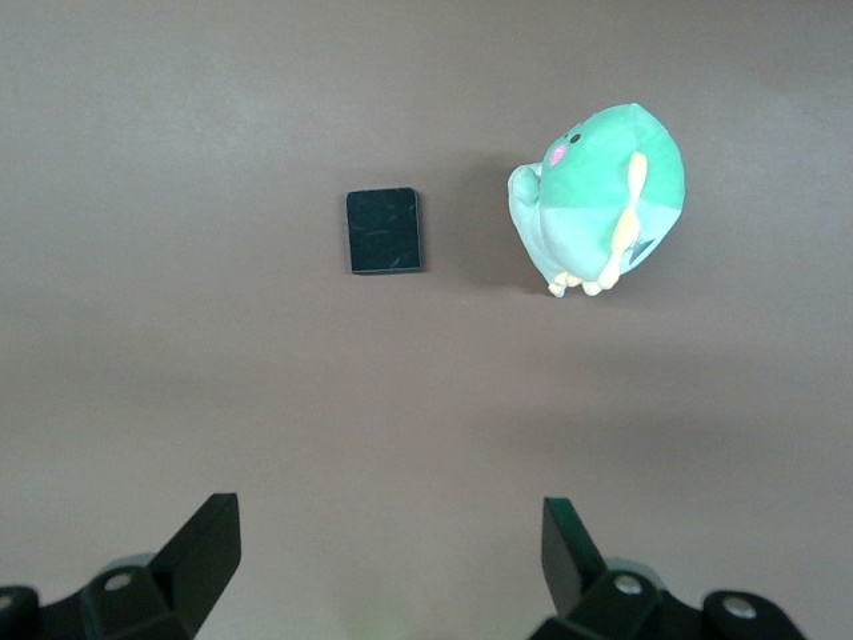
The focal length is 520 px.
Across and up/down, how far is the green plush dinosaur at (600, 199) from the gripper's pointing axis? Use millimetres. Right by 130 mm, then up by 121 mm.
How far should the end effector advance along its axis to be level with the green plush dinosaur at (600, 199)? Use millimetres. 204 mm.
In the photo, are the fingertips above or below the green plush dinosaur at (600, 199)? Below.
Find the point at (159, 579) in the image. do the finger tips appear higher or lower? Higher.
